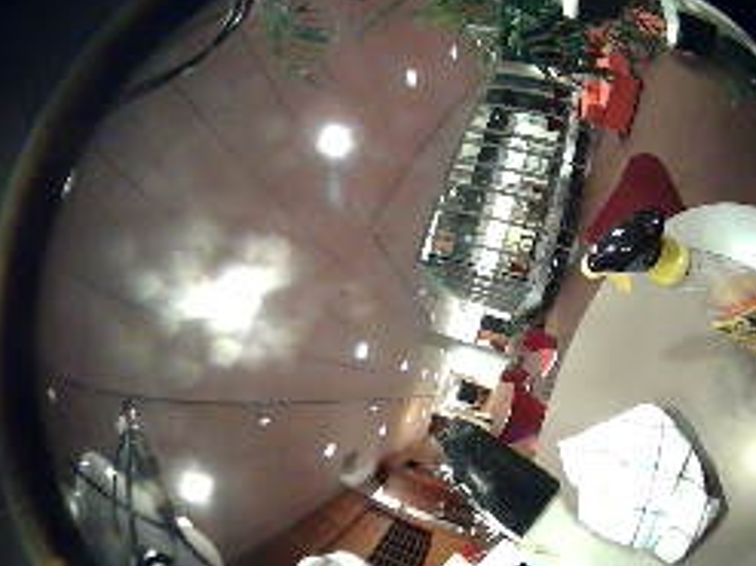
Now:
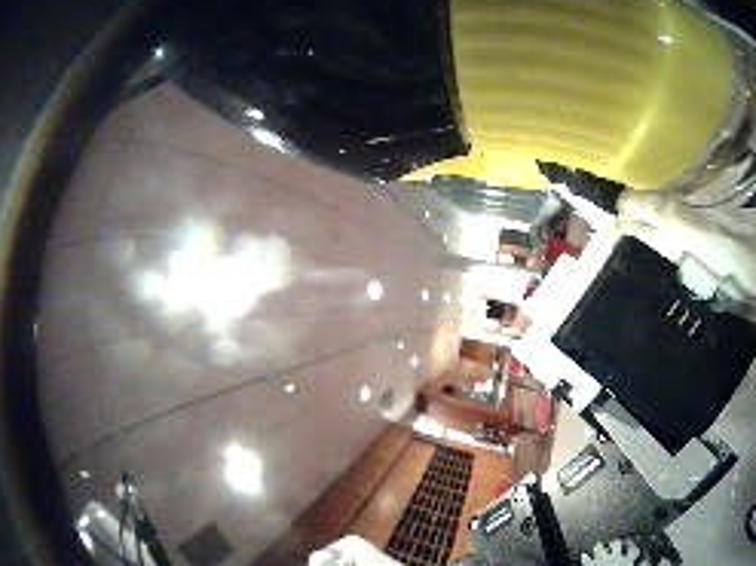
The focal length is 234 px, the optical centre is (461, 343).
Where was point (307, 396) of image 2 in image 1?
[277, 436]
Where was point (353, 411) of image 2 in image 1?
[316, 465]
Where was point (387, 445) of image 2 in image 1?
[341, 508]
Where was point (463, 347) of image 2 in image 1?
[433, 423]
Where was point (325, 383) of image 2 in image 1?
[296, 429]
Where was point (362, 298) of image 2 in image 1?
[346, 354]
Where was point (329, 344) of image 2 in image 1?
[307, 391]
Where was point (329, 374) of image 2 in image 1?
[300, 421]
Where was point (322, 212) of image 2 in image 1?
[334, 268]
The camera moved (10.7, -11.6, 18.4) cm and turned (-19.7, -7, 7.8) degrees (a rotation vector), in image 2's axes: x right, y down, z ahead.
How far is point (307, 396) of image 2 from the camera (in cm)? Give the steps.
Same point in image 1: (277, 436)
Lens distortion: too large to triangulate
Depth by eye ≈ 249.1 cm
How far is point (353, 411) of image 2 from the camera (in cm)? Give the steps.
Same point in image 1: (316, 465)
Lens distortion: too large to triangulate
Depth by eye ≈ 348.9 cm
